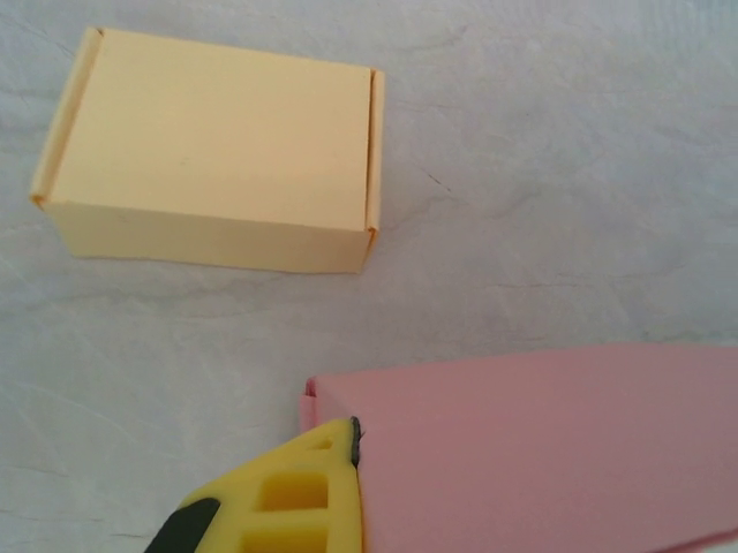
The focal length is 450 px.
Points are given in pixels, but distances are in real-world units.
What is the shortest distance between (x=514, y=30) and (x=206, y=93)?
9.59 inches

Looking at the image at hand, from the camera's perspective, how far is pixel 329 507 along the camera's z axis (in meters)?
0.061

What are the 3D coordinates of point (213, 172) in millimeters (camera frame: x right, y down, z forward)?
(-69, -49, 210)

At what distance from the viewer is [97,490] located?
193 mm

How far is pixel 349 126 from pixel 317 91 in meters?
0.026

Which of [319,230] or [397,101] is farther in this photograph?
[397,101]

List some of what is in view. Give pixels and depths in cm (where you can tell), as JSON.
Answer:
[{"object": "yellow box", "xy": [213, 138], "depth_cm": 21.6}, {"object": "bench", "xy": [554, 173], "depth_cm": 29.5}, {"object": "pink paper box", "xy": [542, 449]}]

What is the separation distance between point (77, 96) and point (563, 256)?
27.3 centimetres

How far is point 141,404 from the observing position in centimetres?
20.7

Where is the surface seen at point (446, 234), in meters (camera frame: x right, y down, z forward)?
(0.049, -0.026, 0.266)

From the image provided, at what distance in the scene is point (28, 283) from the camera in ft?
0.717

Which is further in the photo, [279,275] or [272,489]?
[279,275]

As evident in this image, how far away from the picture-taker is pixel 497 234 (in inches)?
10.66

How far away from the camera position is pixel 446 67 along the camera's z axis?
0.314m

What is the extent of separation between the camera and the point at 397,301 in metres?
0.245

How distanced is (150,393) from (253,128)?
0.135 meters

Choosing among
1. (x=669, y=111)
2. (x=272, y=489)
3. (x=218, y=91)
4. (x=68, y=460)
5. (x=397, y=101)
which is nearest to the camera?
(x=272, y=489)

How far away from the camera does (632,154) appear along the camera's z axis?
12.26 inches
